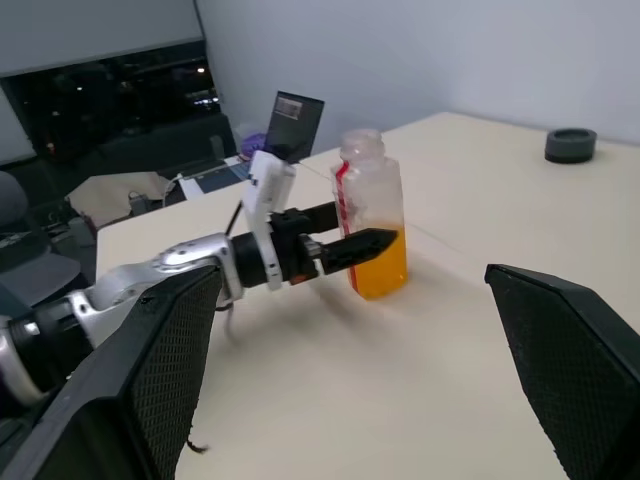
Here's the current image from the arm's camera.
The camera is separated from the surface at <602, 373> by 62 mm.
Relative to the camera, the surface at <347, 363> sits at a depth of 324 mm.
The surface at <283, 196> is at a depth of 318 mm.
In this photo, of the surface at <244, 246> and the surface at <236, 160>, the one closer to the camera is the surface at <244, 246>.
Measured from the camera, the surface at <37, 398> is 266 mm away.
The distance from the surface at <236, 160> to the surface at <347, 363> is 897 mm.
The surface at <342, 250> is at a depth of 329 mm.
